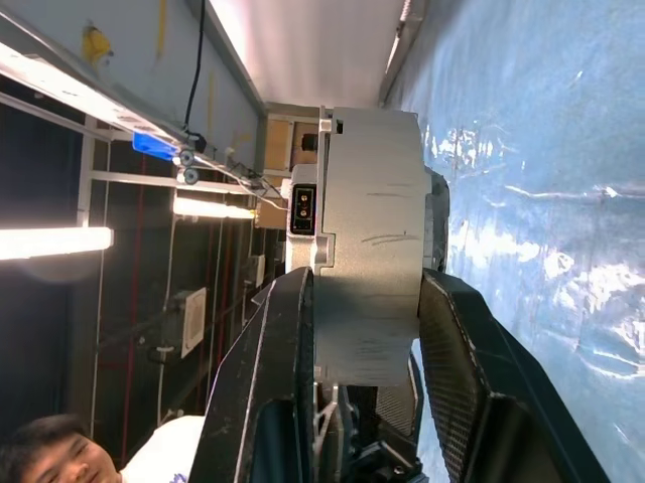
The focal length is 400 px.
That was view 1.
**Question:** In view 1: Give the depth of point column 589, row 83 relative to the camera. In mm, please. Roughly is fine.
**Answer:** 200 mm.

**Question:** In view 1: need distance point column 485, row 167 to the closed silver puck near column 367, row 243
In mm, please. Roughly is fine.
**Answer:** 277 mm.

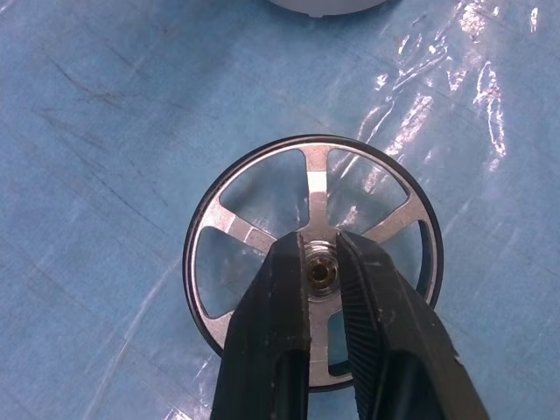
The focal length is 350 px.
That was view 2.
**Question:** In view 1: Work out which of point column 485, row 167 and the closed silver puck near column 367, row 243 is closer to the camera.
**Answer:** The closed silver puck near column 367, row 243.

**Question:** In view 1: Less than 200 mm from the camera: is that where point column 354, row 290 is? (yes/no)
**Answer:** Yes.

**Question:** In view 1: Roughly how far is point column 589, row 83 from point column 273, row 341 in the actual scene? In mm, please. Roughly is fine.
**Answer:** 220 mm.

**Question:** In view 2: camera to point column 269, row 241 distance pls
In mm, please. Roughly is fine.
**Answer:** 103 mm.

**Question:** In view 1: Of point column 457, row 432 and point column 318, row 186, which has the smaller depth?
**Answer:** Point column 457, row 432.

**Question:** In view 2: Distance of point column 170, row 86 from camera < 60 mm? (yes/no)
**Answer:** No.

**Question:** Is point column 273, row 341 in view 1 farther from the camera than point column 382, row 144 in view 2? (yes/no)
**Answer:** No.

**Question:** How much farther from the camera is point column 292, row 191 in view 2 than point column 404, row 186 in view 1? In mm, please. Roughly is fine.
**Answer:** 43 mm.

